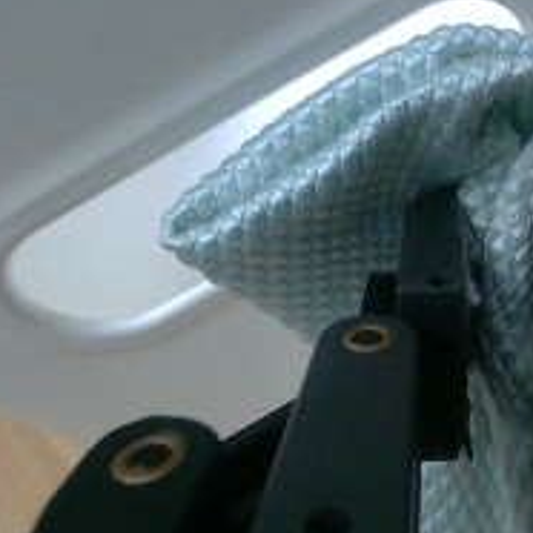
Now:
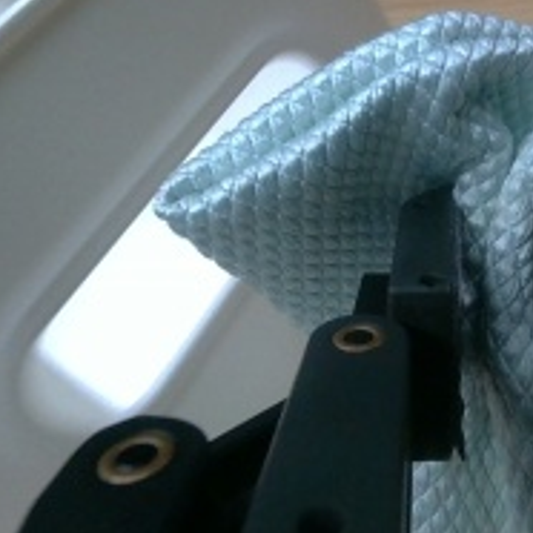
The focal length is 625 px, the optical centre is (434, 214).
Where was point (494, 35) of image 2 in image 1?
moved
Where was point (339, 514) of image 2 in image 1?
on the gripper
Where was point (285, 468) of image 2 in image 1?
on the gripper
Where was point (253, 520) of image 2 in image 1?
on the gripper
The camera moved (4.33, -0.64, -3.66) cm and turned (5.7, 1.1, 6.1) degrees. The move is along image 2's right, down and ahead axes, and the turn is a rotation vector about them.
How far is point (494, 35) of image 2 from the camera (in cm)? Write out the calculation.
Match in image 1: it moved, so can't triangulate
Depth by eye ~ 9.5 cm
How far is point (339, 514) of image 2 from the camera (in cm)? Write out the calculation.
Match in image 1: it moves with the camera, so can't triangulate
Depth by eye ~ 4.9 cm
